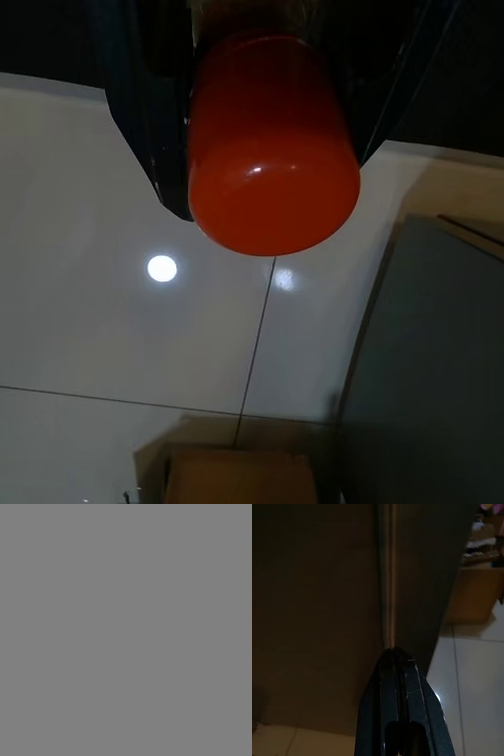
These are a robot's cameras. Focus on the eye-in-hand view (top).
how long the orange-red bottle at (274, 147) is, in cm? Approximately 3.8 cm
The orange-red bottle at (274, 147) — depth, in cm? Approximately 6.1 cm
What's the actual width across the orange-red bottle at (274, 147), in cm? Approximately 2.6 cm
